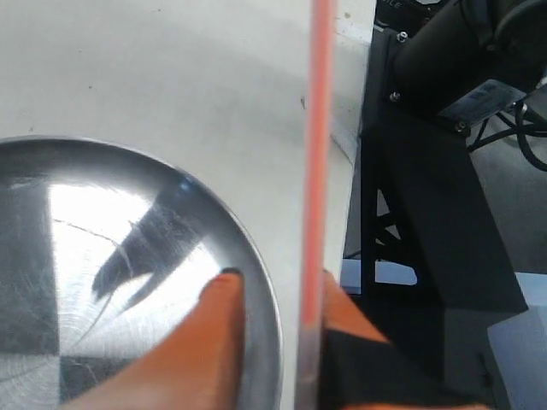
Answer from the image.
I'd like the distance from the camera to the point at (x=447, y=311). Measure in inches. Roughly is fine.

Somewhere near 16in.

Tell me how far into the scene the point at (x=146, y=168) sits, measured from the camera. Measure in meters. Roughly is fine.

Its depth is about 0.28m.

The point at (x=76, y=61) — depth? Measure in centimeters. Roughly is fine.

Maybe 30cm.

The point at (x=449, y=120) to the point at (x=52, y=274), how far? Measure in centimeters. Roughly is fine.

approx 32cm

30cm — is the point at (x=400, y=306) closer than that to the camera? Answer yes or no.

No.

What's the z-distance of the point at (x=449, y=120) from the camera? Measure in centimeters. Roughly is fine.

I'd estimate 37cm.

